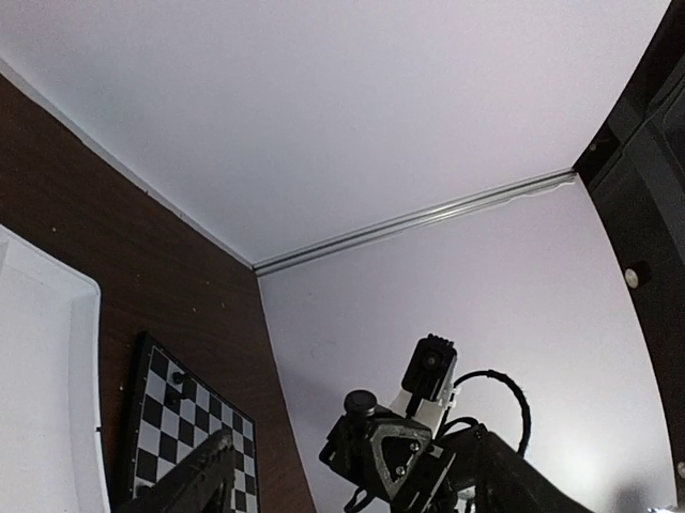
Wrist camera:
- Robot, how far are your fingertips from the white tray at 67,476?
- 28.4 cm
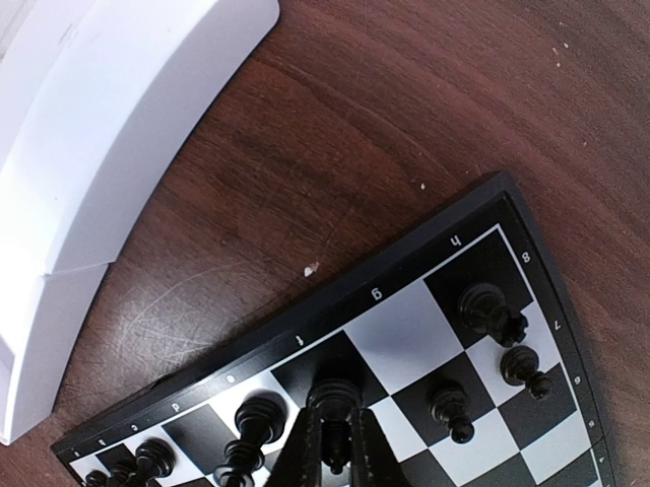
- Robot, how far are your fingertips from the black chessman at 520,362?
- 6.8 cm
